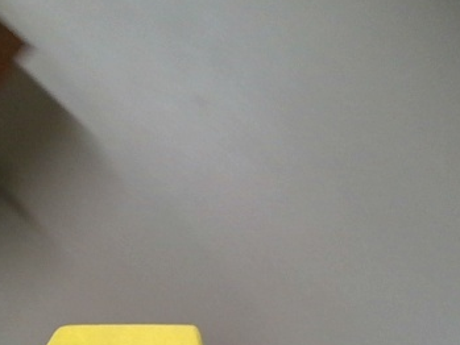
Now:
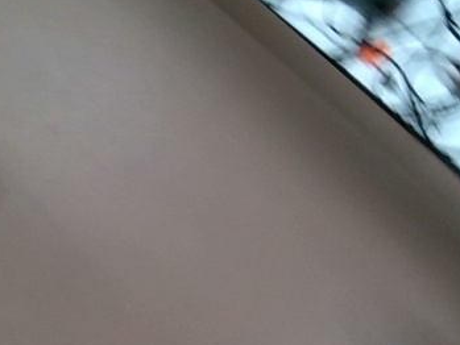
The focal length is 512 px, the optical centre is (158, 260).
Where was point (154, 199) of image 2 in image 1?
[352, 215]
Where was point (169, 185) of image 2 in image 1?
[377, 194]
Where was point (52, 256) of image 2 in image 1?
[188, 291]
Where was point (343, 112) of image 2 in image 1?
out of view
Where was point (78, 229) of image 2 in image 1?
[230, 255]
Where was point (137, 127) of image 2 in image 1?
[333, 101]
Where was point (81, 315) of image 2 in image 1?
out of view
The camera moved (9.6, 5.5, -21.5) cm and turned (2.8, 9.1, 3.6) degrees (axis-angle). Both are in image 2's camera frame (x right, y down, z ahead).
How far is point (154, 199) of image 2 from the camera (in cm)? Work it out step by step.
In image 1: (352, 215)
Lens distortion: small
Corrected for the turn = (352, 215) rotated by (-2.8, -9.1, -3.6) degrees = (261, 233)
Parallax in x = 261 − 154 = 107 px
Pixels from centre = 261 − 158 = 103 px
Depth = (focal length × move right − pixels from centre × move ahead) / parallax = (512 × 9.6 − 103 × (-21.5)) / 107 = (4915.2 − (-2214.5)) / 107 = 7129.7 / 107 = 66.6 cm
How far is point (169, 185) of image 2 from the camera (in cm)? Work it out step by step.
In image 1: (377, 194)
Lens distortion: small
Corrected for the turn = (377, 194) rotated by (-2.8, -9.1, -3.6) degrees = (282, 212)
Parallax in x = 282 − 169 = 113 px
Pixels from centre = 282 − 158 = 124 px
Depth = (focal length × move right − pixels from centre × move ahead) / parallax = (512 × 9.6 − 124 × (-21.5)) / 113 = (4915.2 − (-2666)) / 113 = 7581.2 / 113 = 67.1 cm
